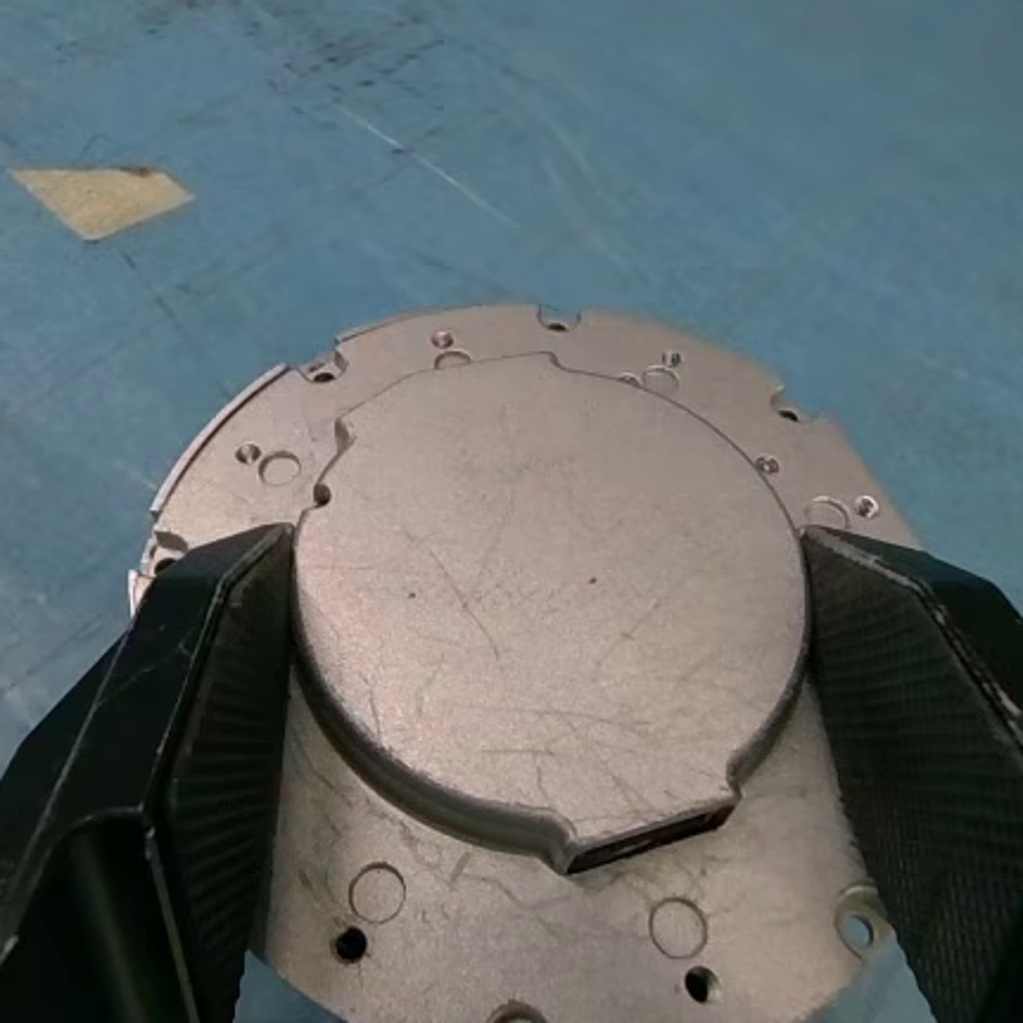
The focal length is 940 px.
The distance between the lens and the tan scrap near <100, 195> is 0.183 m.
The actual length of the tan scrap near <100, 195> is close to 0.027 m.
